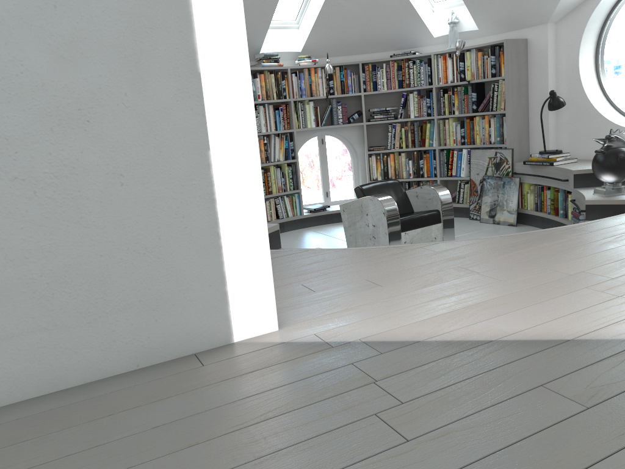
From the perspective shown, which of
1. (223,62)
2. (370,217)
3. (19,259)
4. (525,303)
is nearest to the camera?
(19,259)

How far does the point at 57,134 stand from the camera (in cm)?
147

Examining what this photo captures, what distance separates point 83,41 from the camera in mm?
1475

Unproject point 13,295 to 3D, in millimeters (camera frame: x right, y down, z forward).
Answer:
(-813, 209, 1472)

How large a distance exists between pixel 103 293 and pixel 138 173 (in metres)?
0.36

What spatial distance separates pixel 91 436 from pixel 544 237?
2.29m

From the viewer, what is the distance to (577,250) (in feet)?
8.09

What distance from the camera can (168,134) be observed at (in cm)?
161

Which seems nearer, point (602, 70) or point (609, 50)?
point (602, 70)

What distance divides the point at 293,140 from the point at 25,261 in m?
5.56

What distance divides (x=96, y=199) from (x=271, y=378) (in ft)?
2.32

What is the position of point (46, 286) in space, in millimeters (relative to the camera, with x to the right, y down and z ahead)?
(-740, 191, 1507)

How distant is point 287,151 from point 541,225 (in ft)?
10.2

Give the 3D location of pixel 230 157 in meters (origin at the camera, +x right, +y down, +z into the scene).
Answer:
(-0.26, -0.19, 1.70)

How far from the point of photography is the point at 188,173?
1.65m

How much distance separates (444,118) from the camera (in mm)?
7008

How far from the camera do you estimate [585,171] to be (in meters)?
5.08

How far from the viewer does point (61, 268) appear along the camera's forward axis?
1.52 m

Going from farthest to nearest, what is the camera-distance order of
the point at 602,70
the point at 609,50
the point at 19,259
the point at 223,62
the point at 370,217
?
the point at 609,50, the point at 602,70, the point at 370,217, the point at 223,62, the point at 19,259

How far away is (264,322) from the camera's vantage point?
1825 mm

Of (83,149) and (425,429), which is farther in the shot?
(83,149)

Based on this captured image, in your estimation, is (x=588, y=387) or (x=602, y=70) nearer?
(x=588, y=387)

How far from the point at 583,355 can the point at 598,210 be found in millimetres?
3451
